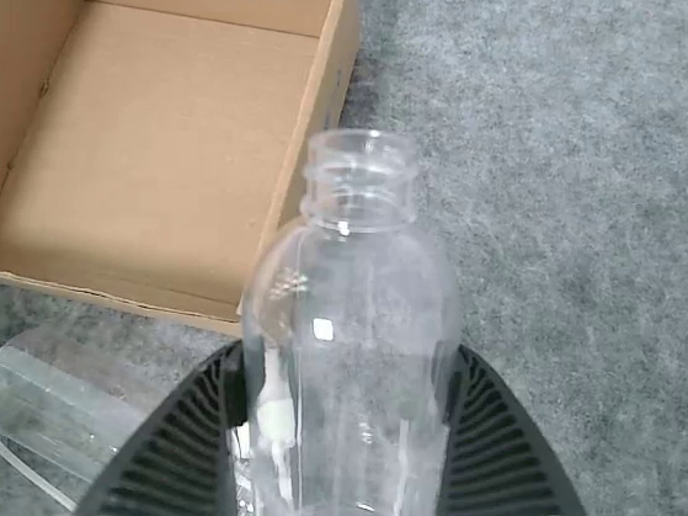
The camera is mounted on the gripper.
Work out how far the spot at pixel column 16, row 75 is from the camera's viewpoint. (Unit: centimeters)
I'd estimate 26.5 cm.
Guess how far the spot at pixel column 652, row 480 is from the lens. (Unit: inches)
The camera is 8.4 in from the spot at pixel column 652, row 480.
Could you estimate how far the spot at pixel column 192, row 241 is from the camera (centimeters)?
Looks like 26.1 cm.
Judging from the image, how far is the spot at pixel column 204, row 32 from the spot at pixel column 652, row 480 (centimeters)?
My estimate is 28.5 cm.
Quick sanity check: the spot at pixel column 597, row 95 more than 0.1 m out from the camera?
Yes.
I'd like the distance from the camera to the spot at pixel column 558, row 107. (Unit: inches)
The spot at pixel column 558, row 107 sits about 9.9 in away.
